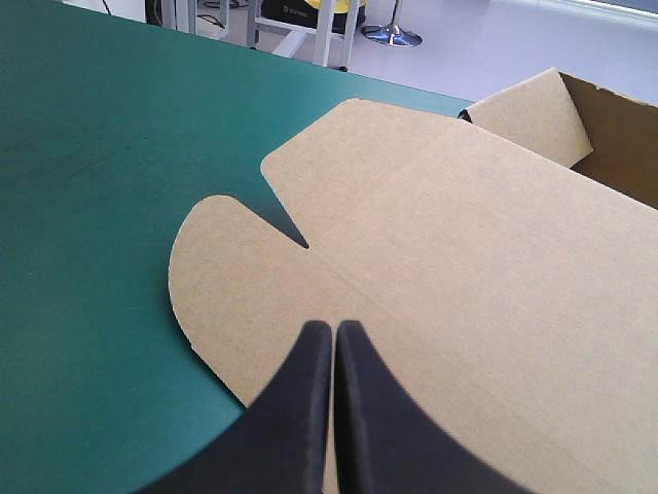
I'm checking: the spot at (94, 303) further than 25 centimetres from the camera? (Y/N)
Y
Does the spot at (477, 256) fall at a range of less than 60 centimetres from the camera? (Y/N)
Y
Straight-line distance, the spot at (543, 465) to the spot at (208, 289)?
approximately 22.5 centimetres
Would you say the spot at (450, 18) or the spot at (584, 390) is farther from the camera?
the spot at (450, 18)
